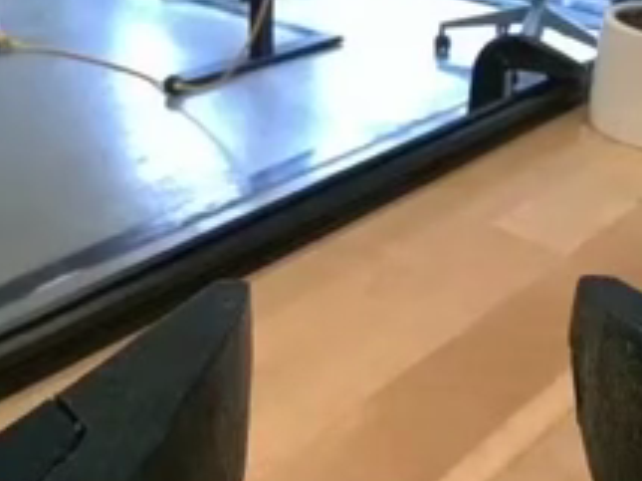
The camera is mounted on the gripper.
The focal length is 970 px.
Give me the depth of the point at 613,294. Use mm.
Estimated at 101 mm.
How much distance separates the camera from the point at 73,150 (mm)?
Somewhere near 2605 mm.
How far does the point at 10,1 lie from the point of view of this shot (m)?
The camera is 3.742 m from the point at 10,1.
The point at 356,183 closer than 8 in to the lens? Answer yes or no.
no
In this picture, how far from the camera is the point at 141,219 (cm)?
About 230.4 cm.
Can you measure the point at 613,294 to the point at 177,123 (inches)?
Best guess: 108.2 in.
